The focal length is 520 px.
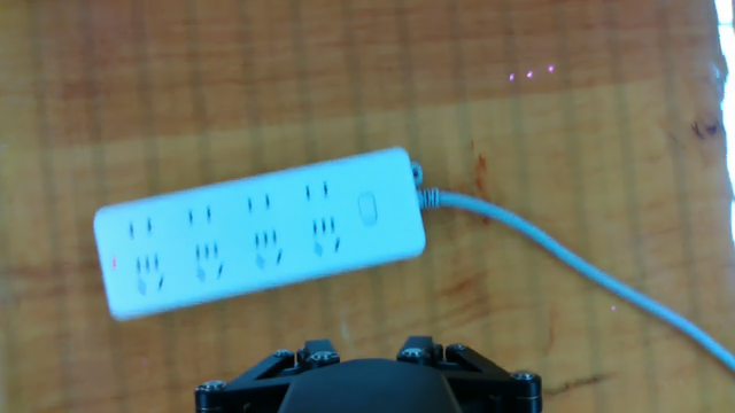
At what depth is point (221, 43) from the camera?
39.8cm

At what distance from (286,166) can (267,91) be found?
0.06 m

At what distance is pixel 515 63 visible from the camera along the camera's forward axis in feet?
1.30

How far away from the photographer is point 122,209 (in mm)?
367

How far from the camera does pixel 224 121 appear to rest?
1.304 feet

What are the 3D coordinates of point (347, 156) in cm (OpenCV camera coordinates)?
(-1.9, -4.4, 39.7)

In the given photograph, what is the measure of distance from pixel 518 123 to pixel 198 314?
0.28 m

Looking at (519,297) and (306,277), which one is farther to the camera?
(519,297)

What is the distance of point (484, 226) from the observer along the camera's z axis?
0.40m

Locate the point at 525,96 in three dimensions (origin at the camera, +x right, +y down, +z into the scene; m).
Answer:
(0.117, -0.090, 0.397)

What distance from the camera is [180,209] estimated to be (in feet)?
1.21

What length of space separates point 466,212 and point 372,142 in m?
0.09

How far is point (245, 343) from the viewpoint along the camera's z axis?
0.39 metres

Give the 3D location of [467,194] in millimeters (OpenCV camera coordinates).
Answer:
(73, -15, 396)

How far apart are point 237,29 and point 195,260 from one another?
179 millimetres

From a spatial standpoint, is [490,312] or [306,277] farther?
[490,312]

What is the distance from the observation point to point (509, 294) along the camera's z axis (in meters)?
0.39

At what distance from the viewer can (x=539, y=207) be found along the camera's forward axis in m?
0.40

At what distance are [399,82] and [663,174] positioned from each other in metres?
0.21

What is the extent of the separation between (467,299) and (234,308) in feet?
0.58

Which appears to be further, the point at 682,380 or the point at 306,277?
the point at 682,380
